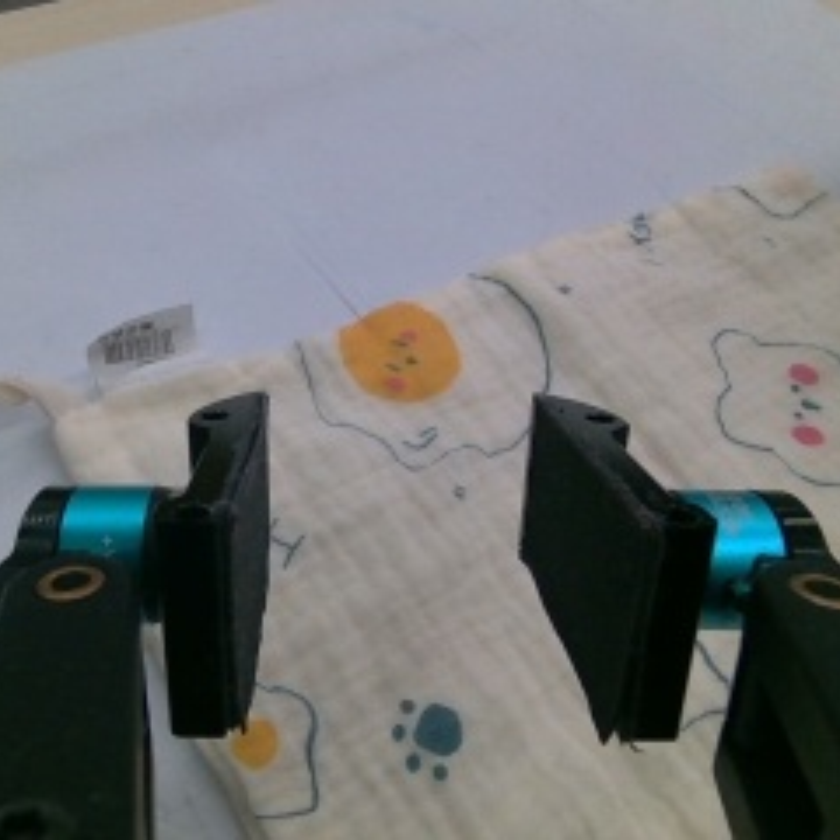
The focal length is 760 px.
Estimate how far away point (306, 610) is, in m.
0.176
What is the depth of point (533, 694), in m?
0.170
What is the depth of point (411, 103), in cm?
29.7
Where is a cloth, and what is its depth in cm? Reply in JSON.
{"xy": [806, 376], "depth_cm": 23.5}
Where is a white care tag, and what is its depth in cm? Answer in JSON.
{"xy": [148, 341], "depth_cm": 21.5}
